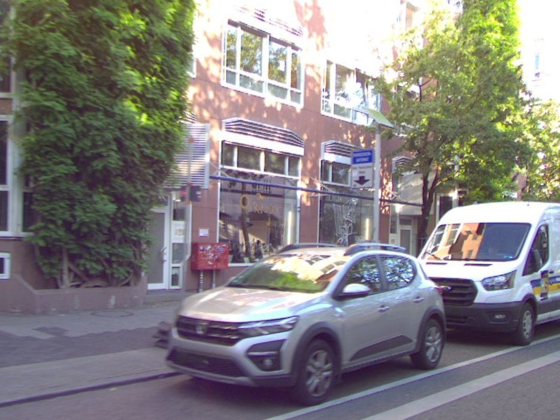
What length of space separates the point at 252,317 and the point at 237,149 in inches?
508

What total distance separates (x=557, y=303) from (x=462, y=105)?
33.1 ft

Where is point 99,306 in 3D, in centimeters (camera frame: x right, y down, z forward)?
(-383, 196, 1213)

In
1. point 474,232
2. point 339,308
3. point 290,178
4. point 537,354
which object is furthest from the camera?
point 290,178

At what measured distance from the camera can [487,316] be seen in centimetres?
982

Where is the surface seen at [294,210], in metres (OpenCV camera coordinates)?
(0.44, 0.00, 20.84)

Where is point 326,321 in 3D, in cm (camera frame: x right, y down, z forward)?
(44, 105, 590)

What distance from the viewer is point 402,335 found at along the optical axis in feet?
23.8

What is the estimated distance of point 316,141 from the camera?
21320 mm

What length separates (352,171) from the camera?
11608 mm

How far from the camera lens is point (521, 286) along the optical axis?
10.1m

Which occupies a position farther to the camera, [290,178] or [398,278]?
[290,178]

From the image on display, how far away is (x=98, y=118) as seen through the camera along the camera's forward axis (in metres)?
11.3

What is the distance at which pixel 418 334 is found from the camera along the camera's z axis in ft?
24.7

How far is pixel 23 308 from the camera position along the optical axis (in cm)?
1097

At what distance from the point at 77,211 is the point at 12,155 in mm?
1634

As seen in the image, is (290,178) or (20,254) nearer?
(20,254)

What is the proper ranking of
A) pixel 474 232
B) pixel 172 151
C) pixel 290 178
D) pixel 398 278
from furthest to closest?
pixel 290 178 > pixel 172 151 > pixel 474 232 > pixel 398 278

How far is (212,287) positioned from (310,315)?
4.37 ft

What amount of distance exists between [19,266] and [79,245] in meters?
1.25

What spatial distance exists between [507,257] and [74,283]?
814cm

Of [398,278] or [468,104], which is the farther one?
[468,104]

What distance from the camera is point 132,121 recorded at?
1205cm
